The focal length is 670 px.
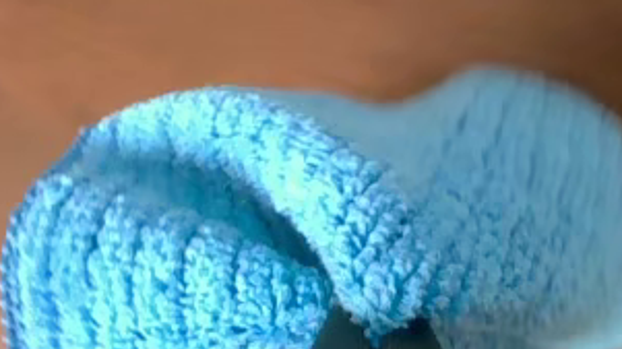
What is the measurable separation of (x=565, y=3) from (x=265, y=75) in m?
0.19

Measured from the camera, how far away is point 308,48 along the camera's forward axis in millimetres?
415

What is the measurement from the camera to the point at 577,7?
379 mm

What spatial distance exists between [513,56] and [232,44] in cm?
17.6

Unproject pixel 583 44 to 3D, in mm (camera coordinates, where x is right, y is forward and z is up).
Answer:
(160, 376, 76)

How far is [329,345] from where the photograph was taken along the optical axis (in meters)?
0.08

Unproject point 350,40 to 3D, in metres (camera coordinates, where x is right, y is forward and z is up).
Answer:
(0.025, 0.410, 0.083)

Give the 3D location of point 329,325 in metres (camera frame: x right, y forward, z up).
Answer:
(0.003, 0.089, -0.019)

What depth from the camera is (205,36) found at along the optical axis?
17.05 inches

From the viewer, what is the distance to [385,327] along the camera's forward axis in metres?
0.09

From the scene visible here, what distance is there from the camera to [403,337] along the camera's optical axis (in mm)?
84

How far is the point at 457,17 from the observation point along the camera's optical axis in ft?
1.30

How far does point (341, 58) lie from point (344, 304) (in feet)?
1.08

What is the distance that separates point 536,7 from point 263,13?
170mm

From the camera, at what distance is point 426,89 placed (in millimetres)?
393

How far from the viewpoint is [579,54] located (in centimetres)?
37.6
